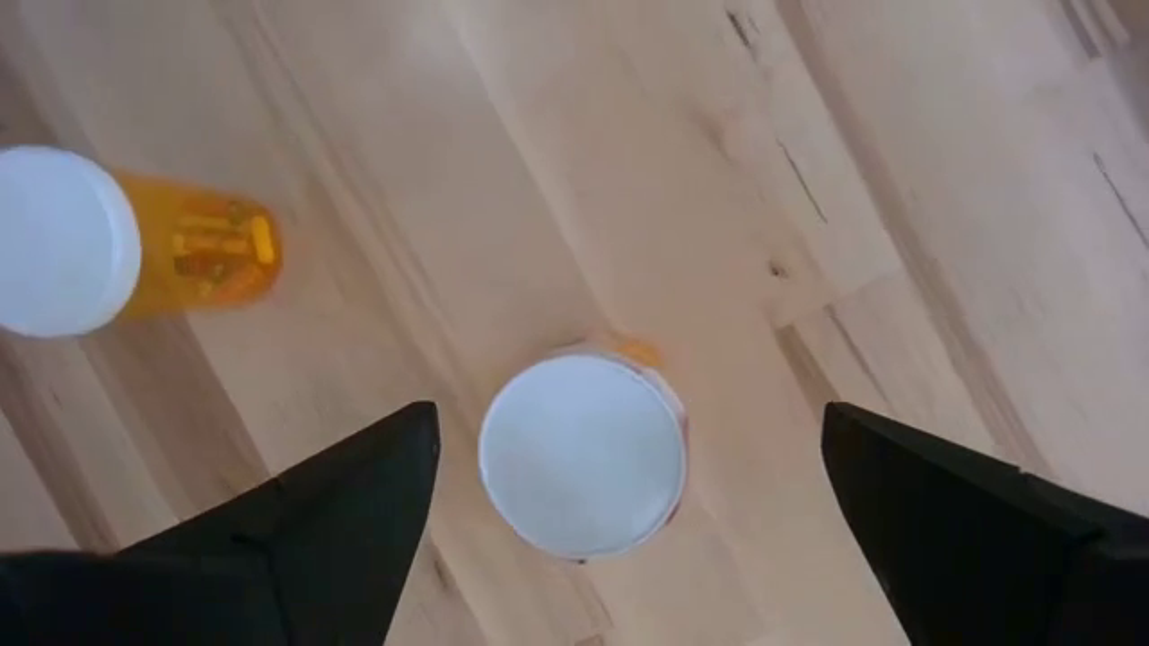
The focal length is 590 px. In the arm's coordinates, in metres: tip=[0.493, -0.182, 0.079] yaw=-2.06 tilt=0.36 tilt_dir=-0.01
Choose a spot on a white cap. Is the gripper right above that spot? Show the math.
White cap: pixel (69, 232)
Spot straight below the gripper: (645, 411)
Gap right in the image ≈ -0.134 m
Gap up in the image ≈ 0.040 m
Image right, in the arm's axes = (cos(yaw), sin(yaw)) = (cos(-2.06), sin(-2.06)) = (-0.470, -0.883)
Image up, in the arm's axes = (-sin(yaw), cos(yaw)) = (0.883, -0.470)
Move = gap right × image right + gap up × image up = -0.134 × (-0.470, -0.883) + 0.040 × (0.883, -0.470) = (0.098, 0.100) m
New position = tip + move = (0.493, -0.182) + (0.098, 0.100) = (0.591, -0.082) m
Distance to move = √(0.098² + 0.100²) = 0.140 m
Lined up (within 0.02 m)? 0.140 ≥ 0.02, so no
